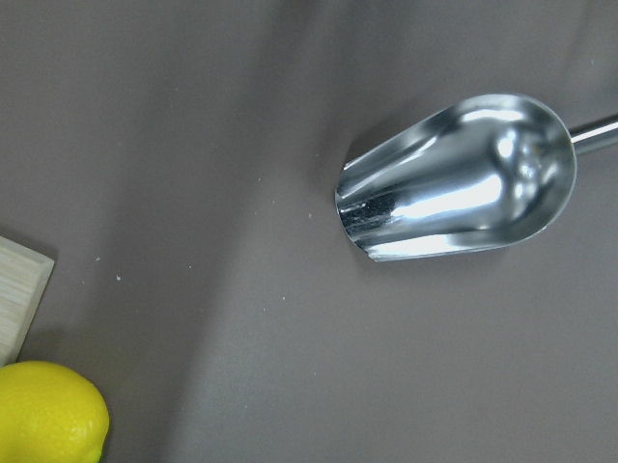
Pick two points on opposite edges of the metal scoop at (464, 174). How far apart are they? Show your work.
True size: about 15.1 cm
Edge pixels: (336, 192), (575, 160)
Apparent size = sqrt((575 - 336)^2 + (192 - 160)^2) = 241 px
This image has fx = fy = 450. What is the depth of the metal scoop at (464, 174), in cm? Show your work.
Distance = focal length * true size / apparent size = 450 * 15.1 / 241 = 28.2 cm
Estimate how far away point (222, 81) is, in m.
0.308
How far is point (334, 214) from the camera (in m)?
0.319
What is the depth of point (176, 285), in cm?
32.1
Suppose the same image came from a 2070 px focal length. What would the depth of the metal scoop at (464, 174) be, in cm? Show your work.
Distance = focal length * true size / apparent size = 2070 * 15.1 / 241 = 129.7 cm
